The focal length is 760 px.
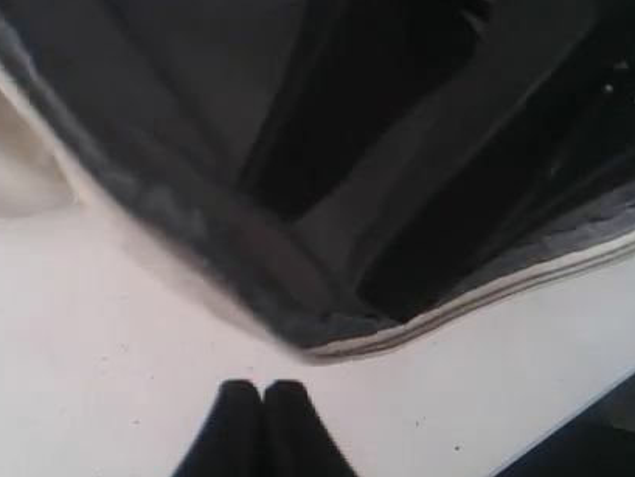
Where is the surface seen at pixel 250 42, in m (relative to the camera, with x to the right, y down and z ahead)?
(-0.025, -0.073, 0.284)

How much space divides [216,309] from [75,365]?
0.062 meters

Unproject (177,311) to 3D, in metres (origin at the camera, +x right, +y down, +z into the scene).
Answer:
(-0.059, 0.031, 0.321)

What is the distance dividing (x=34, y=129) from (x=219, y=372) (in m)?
0.122

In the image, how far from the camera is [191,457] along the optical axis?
89mm

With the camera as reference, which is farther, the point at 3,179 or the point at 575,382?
the point at 575,382

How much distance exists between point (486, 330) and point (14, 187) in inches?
8.11

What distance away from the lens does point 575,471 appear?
333mm

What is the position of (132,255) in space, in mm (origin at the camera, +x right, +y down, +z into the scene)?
(-80, 7, 327)

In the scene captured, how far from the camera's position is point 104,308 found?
316 mm

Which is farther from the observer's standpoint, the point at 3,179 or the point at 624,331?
the point at 624,331

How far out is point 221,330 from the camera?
321 mm

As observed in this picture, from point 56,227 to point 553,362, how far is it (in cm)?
22.4

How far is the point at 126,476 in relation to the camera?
293mm

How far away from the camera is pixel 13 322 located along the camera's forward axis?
1.008 feet

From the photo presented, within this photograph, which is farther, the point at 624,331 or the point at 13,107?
the point at 624,331

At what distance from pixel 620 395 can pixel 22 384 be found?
0.827ft

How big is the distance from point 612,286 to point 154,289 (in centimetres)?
20.7

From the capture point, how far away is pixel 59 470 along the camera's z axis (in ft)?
0.950

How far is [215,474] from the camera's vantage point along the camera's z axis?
0.087 metres

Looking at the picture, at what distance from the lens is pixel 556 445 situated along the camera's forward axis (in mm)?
331
